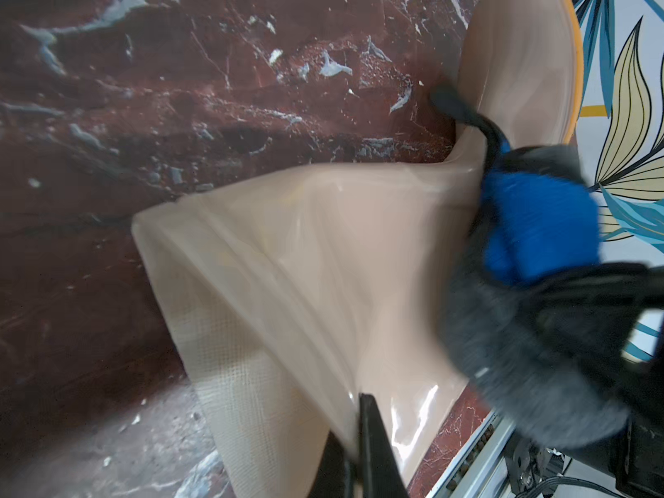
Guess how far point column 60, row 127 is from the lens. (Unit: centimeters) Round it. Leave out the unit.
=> 11
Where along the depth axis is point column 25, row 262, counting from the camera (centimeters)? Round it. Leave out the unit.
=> 11
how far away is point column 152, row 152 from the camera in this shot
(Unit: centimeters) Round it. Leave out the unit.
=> 13
